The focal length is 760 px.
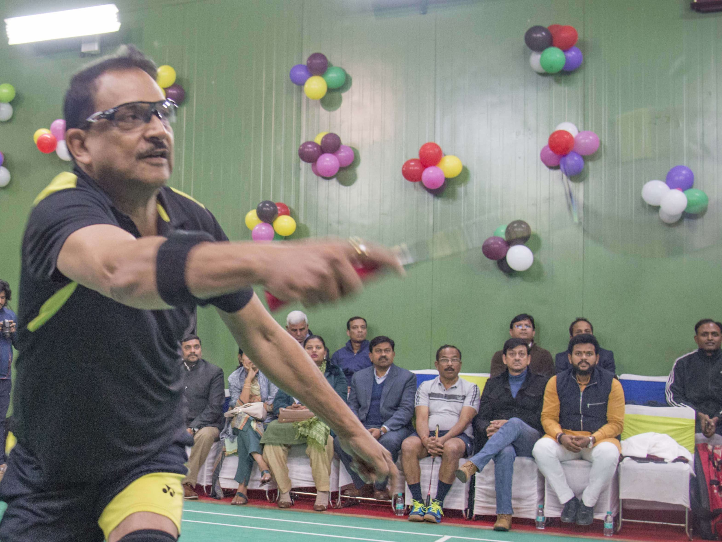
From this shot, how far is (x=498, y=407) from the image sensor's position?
7345 millimetres

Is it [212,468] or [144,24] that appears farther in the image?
[144,24]

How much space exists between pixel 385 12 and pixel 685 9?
141 inches

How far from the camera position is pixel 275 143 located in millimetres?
10224

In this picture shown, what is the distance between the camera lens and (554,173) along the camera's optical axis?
29.2 feet

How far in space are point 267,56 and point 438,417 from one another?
220 inches

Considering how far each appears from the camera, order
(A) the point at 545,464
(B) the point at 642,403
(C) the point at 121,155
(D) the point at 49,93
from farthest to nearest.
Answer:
(D) the point at 49,93 → (B) the point at 642,403 → (A) the point at 545,464 → (C) the point at 121,155

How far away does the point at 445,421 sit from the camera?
7.45m

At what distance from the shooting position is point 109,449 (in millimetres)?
1769

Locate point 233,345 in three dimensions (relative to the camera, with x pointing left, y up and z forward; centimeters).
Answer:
(168, -99, 1006)

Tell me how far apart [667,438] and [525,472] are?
129 centimetres

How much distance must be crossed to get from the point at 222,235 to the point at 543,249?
7152 mm

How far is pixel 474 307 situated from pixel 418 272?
83cm

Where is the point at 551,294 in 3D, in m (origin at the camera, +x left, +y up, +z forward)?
(-2.19, -0.27, 8.75)

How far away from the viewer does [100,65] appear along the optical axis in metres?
1.82

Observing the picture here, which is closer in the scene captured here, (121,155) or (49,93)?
(121,155)

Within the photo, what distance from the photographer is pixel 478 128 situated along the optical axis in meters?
9.27

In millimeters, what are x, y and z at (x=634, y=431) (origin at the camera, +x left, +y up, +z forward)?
(-2574, -1508, 7155)

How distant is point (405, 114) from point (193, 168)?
313cm

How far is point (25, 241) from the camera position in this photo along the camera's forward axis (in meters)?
1.55

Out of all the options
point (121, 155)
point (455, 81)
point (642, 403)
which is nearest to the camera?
point (121, 155)

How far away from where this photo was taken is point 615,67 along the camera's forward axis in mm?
8744

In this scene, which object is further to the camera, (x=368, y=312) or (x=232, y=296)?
(x=368, y=312)
